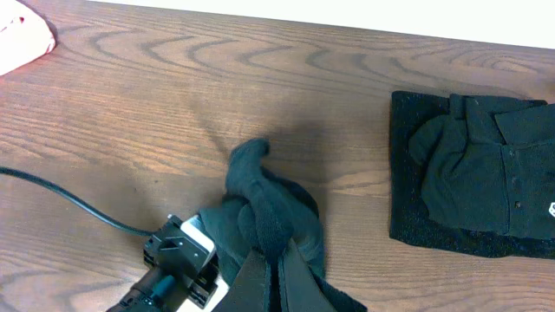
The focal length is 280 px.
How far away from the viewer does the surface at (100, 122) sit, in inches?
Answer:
About 21 inches.
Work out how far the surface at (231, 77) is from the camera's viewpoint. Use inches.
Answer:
About 22 inches.
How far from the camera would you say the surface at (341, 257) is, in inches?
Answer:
About 18 inches.
